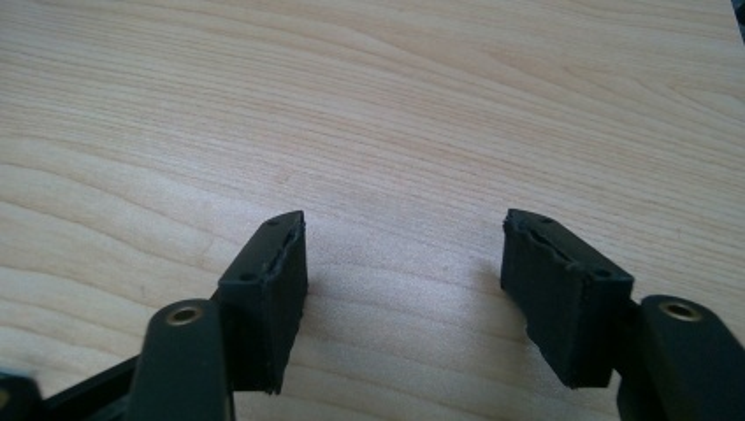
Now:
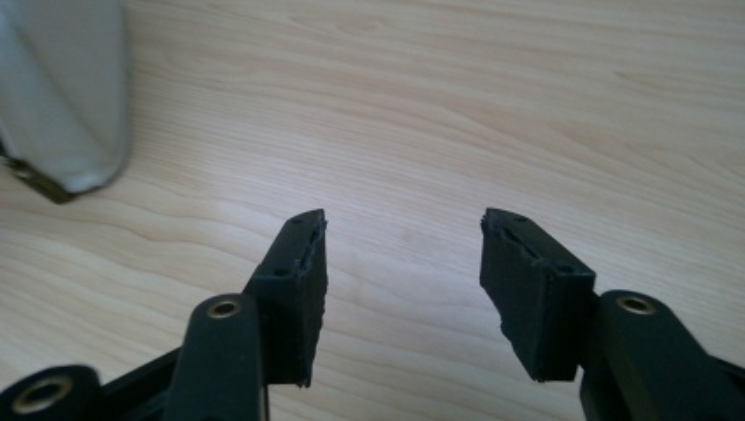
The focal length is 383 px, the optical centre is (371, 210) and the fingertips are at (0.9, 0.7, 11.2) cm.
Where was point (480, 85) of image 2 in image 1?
[392, 3]
